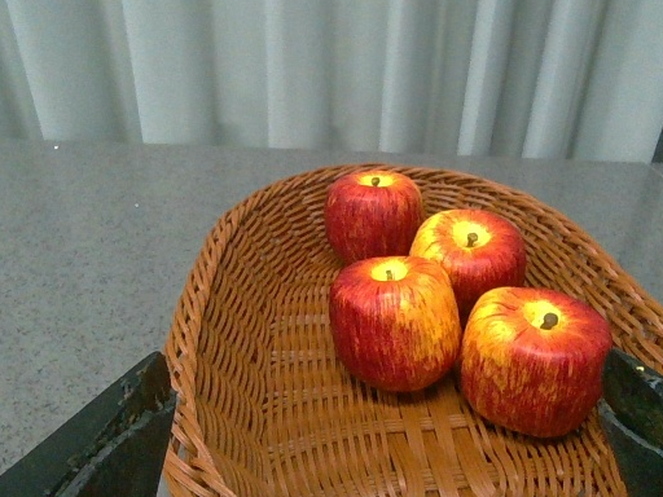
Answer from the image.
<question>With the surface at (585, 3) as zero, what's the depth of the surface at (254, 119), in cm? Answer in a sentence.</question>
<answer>Behind the surface at (585, 3), at a greater camera distance, sits the surface at (254, 119), by 11.3 cm.</answer>
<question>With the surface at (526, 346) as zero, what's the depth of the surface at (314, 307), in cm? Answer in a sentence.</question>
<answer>Behind the surface at (526, 346), at a greater camera distance, sits the surface at (314, 307), by 11.8 cm.</answer>
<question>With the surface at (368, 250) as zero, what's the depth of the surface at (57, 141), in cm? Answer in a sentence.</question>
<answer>Behind the surface at (368, 250), at a greater camera distance, sits the surface at (57, 141), by 32.3 cm.</answer>
